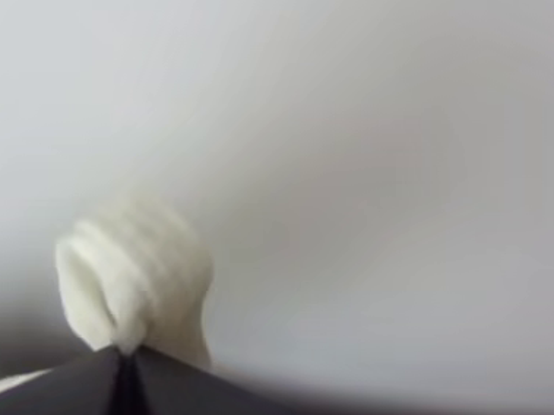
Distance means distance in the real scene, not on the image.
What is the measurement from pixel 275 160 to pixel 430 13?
16.9cm

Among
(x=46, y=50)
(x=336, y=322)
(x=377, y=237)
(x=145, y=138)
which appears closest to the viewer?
(x=46, y=50)

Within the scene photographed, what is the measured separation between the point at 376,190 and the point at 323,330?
17.6 cm

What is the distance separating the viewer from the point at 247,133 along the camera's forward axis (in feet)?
1.279

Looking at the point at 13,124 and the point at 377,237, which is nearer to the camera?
the point at 13,124

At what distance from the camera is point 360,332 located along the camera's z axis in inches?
20.82

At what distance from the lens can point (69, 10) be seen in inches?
12.63

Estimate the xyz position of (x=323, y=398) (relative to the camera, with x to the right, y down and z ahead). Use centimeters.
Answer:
(6.8, 23.3, 60.0)

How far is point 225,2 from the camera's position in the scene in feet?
1.079

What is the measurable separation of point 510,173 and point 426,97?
116 mm

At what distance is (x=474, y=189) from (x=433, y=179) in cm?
4.4

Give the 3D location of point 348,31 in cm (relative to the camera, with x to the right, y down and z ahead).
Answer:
(5.7, -12.4, 34.6)

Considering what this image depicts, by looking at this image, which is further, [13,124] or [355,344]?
[355,344]

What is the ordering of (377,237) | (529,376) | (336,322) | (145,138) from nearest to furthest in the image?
1. (145,138)
2. (377,237)
3. (336,322)
4. (529,376)

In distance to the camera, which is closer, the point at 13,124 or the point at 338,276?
the point at 13,124

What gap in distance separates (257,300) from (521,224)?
0.275 meters

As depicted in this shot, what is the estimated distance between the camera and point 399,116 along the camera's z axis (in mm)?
386

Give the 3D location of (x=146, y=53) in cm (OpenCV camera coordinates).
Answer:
(-9.0, -11.3, 34.6)

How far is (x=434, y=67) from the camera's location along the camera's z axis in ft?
1.196

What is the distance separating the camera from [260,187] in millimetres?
419

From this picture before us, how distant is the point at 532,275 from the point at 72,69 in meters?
0.490

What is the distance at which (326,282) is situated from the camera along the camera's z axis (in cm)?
48.6

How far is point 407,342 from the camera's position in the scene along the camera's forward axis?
1.786ft
